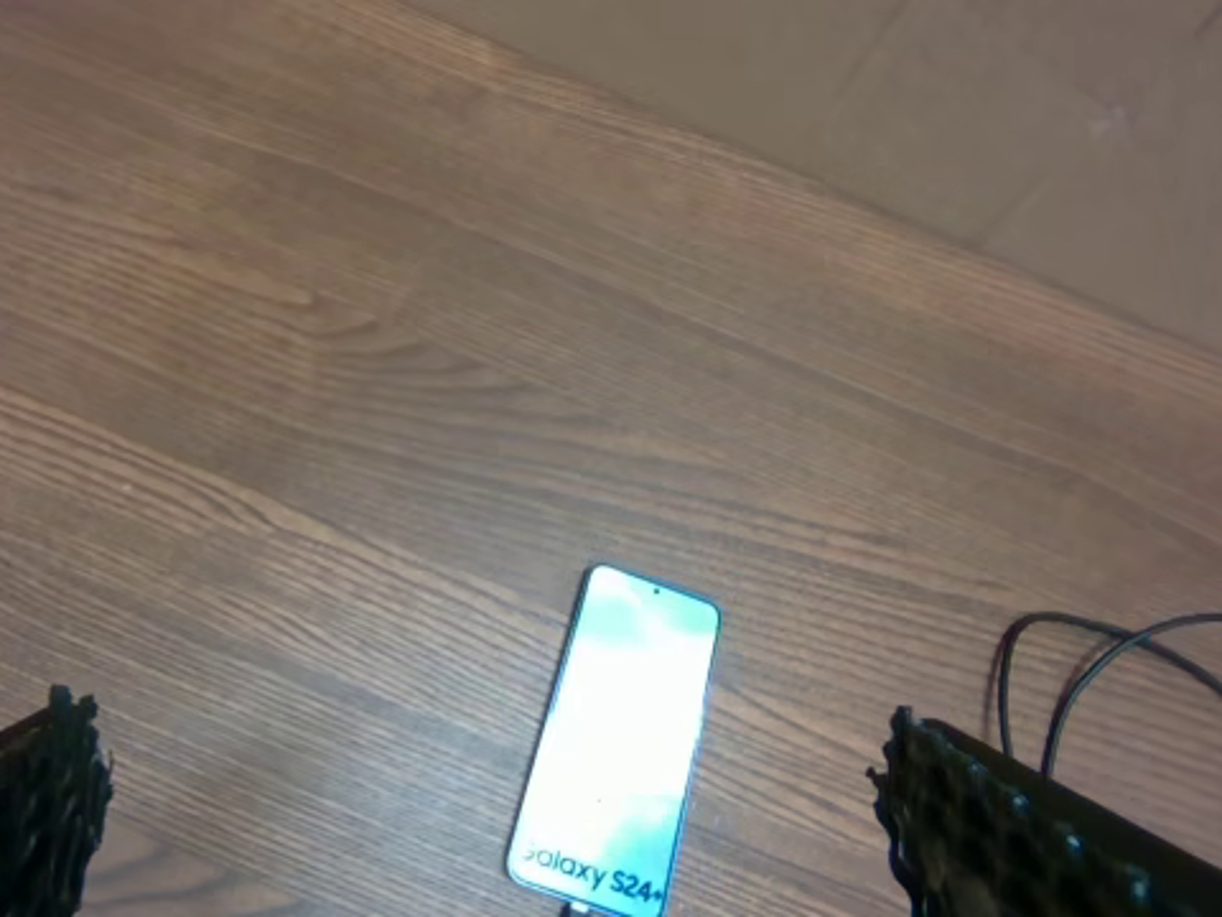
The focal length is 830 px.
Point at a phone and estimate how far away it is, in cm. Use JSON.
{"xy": [609, 780], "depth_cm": 39.7}
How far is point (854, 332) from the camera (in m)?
0.55
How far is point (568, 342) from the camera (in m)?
0.50
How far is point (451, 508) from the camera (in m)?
0.44
